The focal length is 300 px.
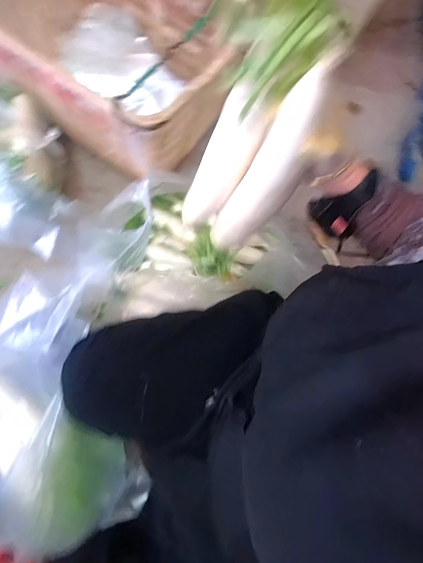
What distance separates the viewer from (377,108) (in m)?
1.076

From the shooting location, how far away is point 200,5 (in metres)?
0.670

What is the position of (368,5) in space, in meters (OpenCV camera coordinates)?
(0.476, -0.852, 0.840)

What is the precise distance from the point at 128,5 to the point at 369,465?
3.853 feet

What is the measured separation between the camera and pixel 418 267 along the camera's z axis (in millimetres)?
235

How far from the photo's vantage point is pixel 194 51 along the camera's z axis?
82.1 centimetres

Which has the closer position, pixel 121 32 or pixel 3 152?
pixel 3 152

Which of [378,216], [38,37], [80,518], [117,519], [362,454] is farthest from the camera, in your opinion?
[38,37]

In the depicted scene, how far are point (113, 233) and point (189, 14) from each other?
0.674m

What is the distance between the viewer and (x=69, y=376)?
0.398 meters

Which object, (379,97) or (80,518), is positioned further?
(379,97)

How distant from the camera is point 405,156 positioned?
0.897 m

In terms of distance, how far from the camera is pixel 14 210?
665mm

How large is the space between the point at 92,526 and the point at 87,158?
0.857 metres

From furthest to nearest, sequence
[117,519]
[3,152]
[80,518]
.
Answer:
[117,519] > [3,152] > [80,518]

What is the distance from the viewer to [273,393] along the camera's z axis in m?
0.283

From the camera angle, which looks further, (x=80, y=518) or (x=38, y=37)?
(x=38, y=37)

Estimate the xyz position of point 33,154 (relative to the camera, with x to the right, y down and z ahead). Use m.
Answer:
(-0.418, -0.300, 0.622)

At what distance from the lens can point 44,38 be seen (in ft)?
2.510

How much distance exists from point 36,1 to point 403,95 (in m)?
1.295

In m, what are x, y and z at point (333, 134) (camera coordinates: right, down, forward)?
(0.427, -0.532, 1.026)

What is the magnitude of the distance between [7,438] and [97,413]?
0.335 metres

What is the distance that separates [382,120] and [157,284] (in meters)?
1.056
